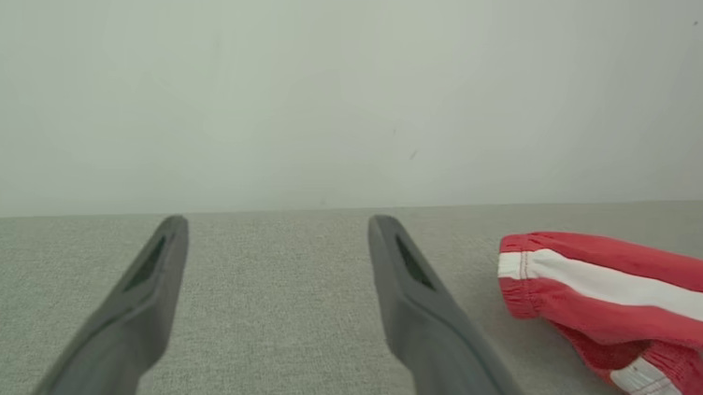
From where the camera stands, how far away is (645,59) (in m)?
0.659

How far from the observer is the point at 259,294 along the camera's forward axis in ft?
0.967

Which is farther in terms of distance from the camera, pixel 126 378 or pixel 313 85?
pixel 313 85

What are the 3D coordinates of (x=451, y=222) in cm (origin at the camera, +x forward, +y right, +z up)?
(44.1, 8.9, -2.2)

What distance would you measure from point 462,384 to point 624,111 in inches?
28.52

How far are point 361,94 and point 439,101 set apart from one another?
103mm

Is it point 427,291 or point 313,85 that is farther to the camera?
point 313,85

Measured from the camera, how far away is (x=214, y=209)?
1.851 ft

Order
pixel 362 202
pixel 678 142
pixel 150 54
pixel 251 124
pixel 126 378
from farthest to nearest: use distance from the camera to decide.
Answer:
pixel 678 142 > pixel 362 202 > pixel 251 124 > pixel 150 54 > pixel 126 378

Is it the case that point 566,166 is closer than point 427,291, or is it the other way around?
point 427,291

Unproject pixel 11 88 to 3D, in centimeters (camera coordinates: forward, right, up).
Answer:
(43.5, -36.8, 11.9)

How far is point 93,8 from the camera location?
43.1cm

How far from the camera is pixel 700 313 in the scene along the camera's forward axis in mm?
252

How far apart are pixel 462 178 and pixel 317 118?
0.225m

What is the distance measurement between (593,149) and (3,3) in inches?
29.82

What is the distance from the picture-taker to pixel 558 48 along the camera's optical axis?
0.613 meters

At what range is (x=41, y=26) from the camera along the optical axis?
42.1 cm

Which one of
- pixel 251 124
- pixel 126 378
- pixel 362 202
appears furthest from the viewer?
pixel 362 202

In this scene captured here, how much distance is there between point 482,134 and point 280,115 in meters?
0.271

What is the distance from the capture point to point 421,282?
0.087 metres

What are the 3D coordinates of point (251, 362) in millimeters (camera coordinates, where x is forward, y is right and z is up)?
(243, -54, -89)

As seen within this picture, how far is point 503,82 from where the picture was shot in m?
0.611

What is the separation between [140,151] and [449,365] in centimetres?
51.4
